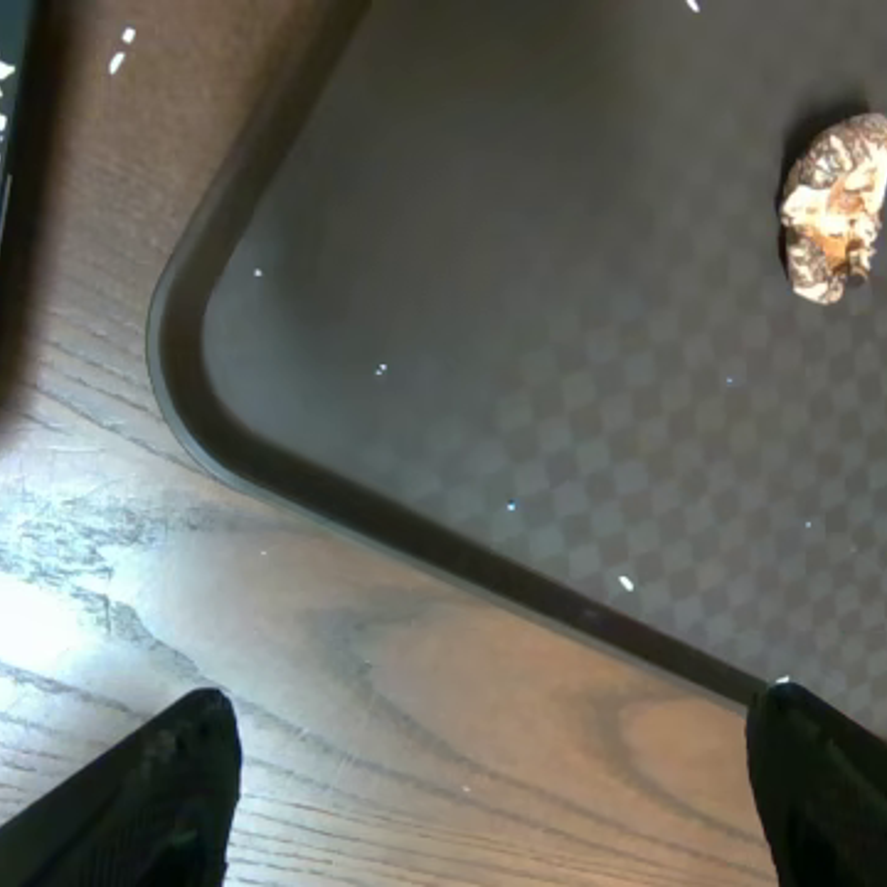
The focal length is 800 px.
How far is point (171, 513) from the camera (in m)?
0.249
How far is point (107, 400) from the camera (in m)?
0.237
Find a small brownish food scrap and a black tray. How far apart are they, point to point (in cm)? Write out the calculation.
Small brownish food scrap: at (831, 198), depth ≈ 27.9 cm
Black tray: at (494, 353), depth ≈ 27.0 cm
Gap in the image plane ≈ 13.1 cm
Depth gap = 27.9 - 27.0 = 0.9 cm
Distance = √(gap in the image plane² + depth gap²) = √(13.1² + 0.9²) = 13.1 cm
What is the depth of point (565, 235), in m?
0.270
